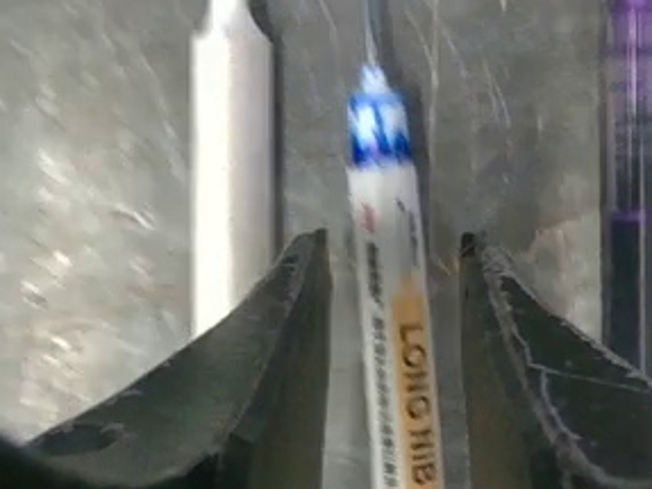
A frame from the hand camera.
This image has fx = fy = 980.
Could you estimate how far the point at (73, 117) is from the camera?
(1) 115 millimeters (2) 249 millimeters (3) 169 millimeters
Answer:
(3)
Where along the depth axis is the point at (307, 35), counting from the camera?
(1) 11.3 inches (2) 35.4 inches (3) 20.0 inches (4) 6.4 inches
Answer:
(4)
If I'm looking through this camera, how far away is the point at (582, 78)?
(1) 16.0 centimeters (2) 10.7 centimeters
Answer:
(1)
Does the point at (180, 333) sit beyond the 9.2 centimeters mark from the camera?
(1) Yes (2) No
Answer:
(1)
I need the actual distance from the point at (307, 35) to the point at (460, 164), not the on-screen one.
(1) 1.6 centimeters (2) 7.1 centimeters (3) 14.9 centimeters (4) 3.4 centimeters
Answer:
(4)
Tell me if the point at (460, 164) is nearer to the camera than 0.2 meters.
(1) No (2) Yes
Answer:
(2)
